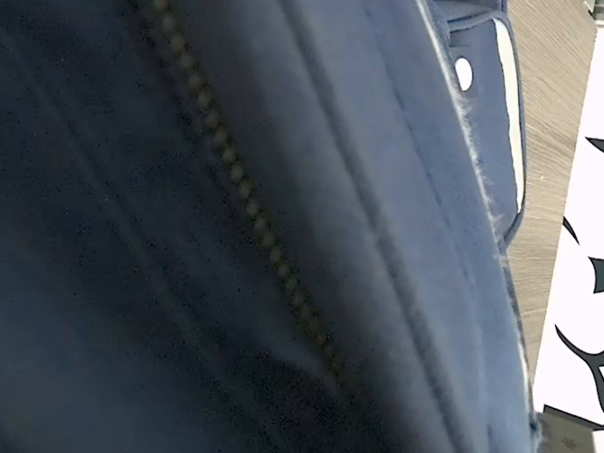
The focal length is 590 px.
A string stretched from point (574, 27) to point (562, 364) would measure 39 centimetres.
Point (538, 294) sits 63 centimetres from the camera.
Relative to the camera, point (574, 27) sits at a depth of 63 centimetres.
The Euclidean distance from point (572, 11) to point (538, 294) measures 31 centimetres.
